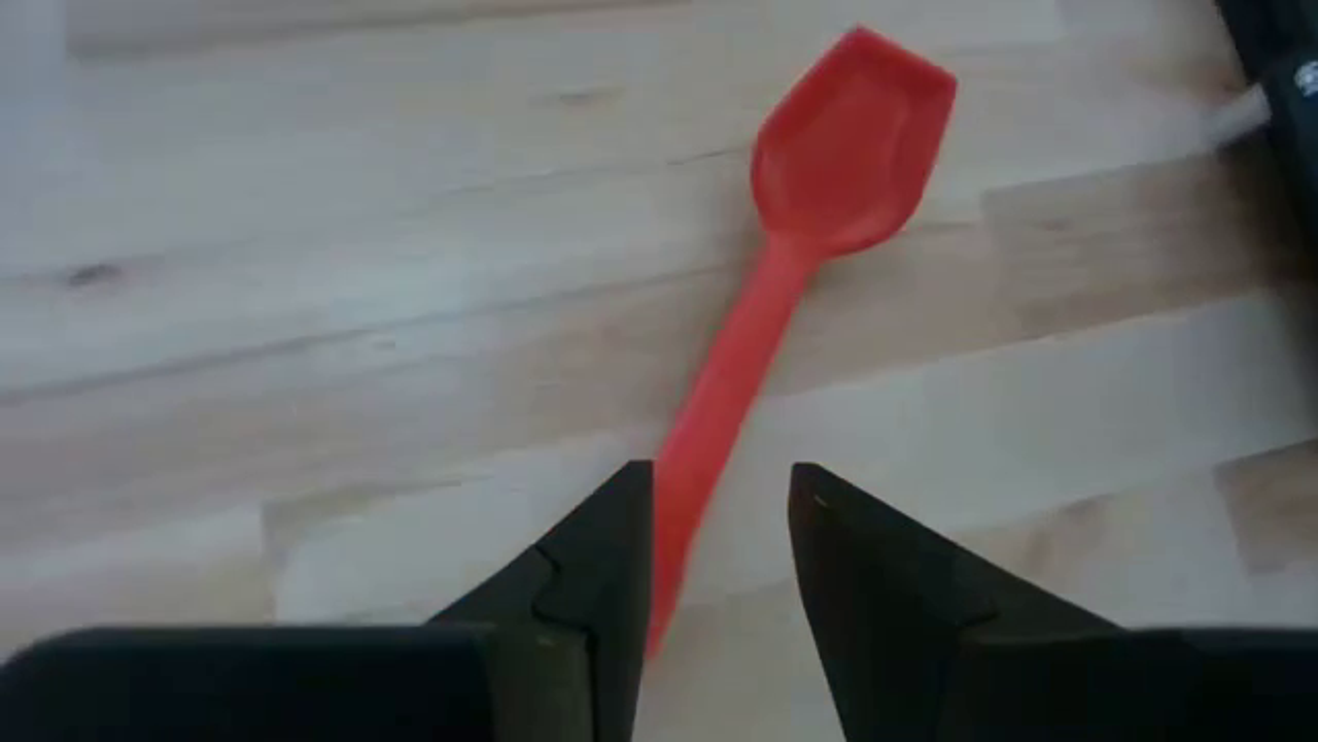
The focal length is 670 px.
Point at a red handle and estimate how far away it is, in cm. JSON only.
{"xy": [697, 446], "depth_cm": 15.0}
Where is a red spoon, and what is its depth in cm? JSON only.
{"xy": [849, 141], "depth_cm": 15.0}
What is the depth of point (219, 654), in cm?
3.4
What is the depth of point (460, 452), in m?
0.158
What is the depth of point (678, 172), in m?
0.173
